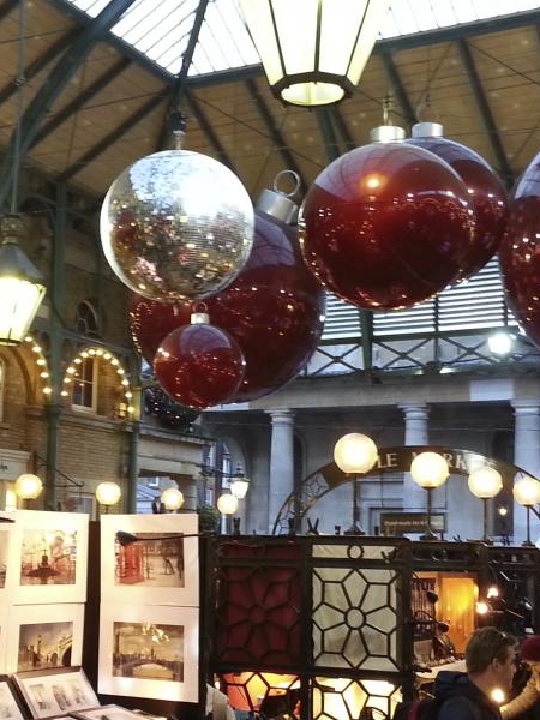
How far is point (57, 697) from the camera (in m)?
3.797
